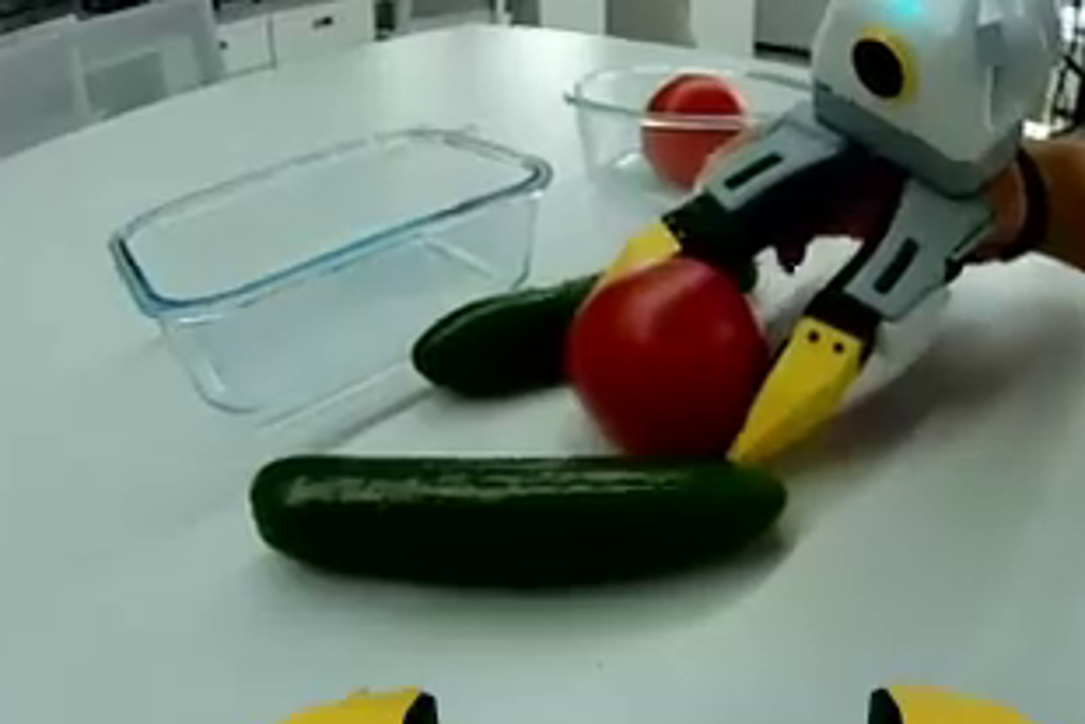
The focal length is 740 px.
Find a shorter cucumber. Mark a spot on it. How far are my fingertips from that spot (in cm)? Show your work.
Where the fingertips would meet: pixel (636, 616), depth ≈ 12.4 cm
Shorter cucumber: pixel (505, 337), depth ≈ 27.8 cm
Ahead = object depth - fingertip depth = 27.8 - 12.4 = 15.4 cm
Right of the fingertips ≈ -5.2 cm
Down from the fingertips ≈ -4.8 cm
Straight-line distance = √(ahead² + right² + down²) = √(15.4² + (-5.2)² + (-4.8)²) = 16.9 cm
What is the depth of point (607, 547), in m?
0.197
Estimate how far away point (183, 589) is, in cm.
18.9
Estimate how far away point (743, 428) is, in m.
0.233
